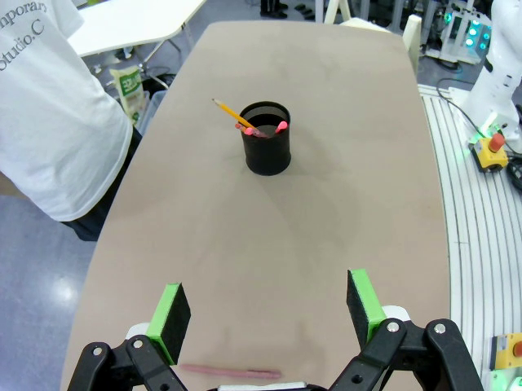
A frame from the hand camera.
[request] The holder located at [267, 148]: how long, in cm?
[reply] That's around 12.8 cm.
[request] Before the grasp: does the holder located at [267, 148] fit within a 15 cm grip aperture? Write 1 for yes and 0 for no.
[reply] 1
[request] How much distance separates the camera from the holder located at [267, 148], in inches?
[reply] Maybe 17.9 in.
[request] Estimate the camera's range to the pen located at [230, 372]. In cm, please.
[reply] Around 36.3 cm.
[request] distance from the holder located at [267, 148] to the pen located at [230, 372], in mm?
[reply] Around 337 mm.
